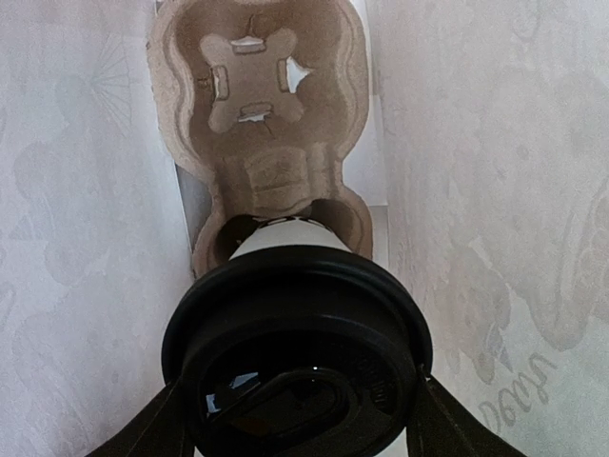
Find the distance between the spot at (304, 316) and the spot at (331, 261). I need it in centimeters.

approx. 1.7 centimeters

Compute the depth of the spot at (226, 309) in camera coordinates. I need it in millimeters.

approx. 81 millimeters

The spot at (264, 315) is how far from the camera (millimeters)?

approx. 75 millimeters

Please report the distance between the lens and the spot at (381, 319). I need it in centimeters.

approx. 8.0 centimeters

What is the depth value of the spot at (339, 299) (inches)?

approx. 3.1 inches

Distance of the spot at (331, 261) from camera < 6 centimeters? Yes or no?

no

